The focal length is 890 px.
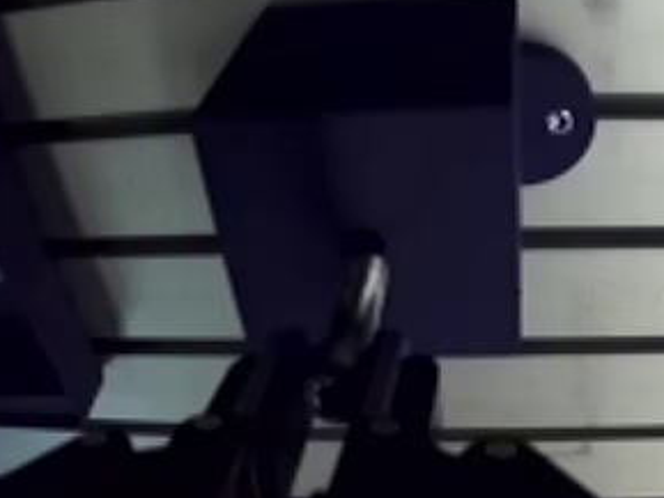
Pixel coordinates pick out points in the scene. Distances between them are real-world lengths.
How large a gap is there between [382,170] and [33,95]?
0.149 meters

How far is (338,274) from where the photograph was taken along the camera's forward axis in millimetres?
221

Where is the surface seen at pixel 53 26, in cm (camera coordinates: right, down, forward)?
(-9.3, -7.2, 27.2)

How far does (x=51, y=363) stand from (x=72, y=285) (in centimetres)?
3.3

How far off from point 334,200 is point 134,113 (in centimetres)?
11.7

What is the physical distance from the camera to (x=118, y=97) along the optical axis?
0.931 feet

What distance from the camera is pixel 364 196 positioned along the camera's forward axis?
0.676 ft

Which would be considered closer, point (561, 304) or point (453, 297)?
point (453, 297)

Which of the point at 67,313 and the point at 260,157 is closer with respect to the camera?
the point at 260,157

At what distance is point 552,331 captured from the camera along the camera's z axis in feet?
1.030

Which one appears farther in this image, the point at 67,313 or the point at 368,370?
the point at 67,313

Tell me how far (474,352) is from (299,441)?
0.242ft

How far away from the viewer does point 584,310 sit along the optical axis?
0.305 metres

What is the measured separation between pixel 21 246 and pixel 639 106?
0.713 ft

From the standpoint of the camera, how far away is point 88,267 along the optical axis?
0.333m

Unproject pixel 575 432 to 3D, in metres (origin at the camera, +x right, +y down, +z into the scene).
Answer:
(0.099, 0.076, 0.348)

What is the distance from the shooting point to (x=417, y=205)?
0.673 feet

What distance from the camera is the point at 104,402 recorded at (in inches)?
14.99

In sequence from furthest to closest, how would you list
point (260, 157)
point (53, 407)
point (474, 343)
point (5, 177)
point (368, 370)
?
1. point (53, 407)
2. point (5, 177)
3. point (474, 343)
4. point (260, 157)
5. point (368, 370)

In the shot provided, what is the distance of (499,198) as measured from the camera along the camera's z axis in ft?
0.656

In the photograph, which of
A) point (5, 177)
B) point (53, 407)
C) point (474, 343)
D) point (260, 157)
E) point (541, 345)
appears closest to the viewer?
point (260, 157)

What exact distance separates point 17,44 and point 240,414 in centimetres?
18.8

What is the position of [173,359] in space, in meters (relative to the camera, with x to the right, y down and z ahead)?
(-0.066, 0.044, 0.357)
